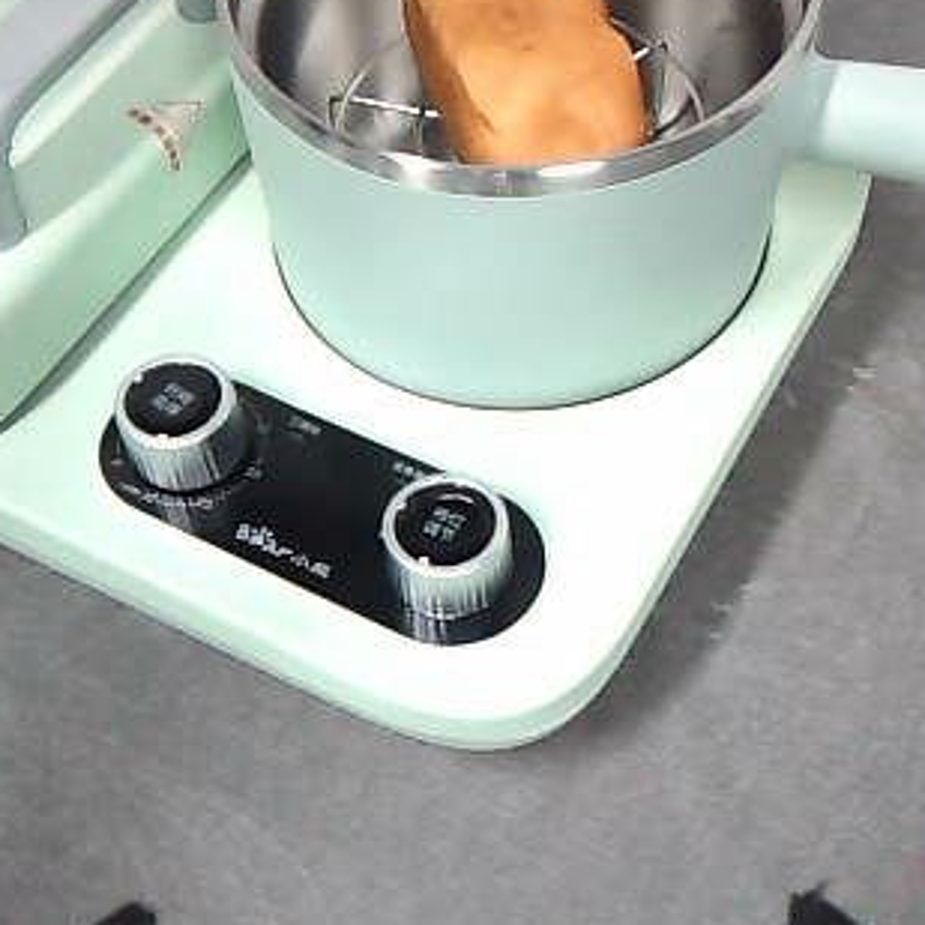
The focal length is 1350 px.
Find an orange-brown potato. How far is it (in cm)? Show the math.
Location: (522, 43)
Edges: (423, 74), (607, 9)
Span in the image = sqrt((607 - 423)^2 + (74 - 9)^2) = 195 px
True span: about 5.1 cm
Depth = focal length * true span / span in the image = 1350 * 5.1 / 195 = 35.3 cm
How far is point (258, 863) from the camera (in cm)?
38.1
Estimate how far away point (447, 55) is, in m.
0.352
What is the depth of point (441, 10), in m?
0.356
